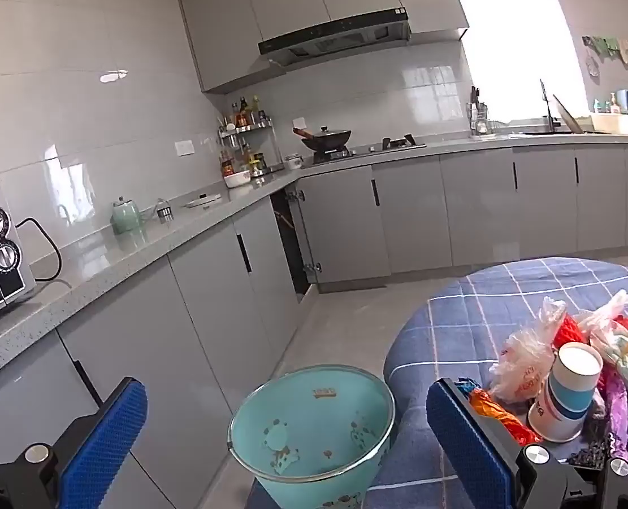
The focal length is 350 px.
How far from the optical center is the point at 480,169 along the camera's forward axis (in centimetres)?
175.6

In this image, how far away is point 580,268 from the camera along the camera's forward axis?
57.0 centimetres

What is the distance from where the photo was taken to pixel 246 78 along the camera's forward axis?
2.167 meters

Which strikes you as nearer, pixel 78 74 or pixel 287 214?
pixel 78 74

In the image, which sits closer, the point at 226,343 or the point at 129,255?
the point at 129,255

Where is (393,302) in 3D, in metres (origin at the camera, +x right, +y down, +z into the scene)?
(0.451, 0.263, 1.921)

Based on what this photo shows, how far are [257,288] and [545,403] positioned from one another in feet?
3.934

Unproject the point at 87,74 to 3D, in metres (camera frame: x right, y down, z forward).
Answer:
(-1.019, -0.877, 1.214)

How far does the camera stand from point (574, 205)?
166.1cm

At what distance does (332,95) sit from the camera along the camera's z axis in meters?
2.323

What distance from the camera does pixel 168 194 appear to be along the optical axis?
1753mm

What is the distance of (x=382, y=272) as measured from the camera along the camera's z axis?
6.913 ft

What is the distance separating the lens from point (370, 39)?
2.023m

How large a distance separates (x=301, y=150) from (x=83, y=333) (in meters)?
2.164

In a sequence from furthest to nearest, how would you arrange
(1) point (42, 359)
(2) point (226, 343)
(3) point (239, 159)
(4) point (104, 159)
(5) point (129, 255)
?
(3) point (239, 159) > (4) point (104, 159) > (2) point (226, 343) > (5) point (129, 255) > (1) point (42, 359)

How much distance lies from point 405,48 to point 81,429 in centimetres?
263.9

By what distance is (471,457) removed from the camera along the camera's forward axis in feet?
0.249

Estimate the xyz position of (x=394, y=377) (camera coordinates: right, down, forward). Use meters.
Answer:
(0.112, 0.164, 0.443)

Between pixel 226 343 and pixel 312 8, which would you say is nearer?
pixel 226 343

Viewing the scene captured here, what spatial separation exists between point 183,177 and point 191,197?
13.1 centimetres

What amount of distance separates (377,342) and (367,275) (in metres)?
0.621

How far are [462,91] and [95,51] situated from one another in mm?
2267

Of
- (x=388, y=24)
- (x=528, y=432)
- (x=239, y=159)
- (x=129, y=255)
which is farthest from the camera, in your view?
(x=239, y=159)
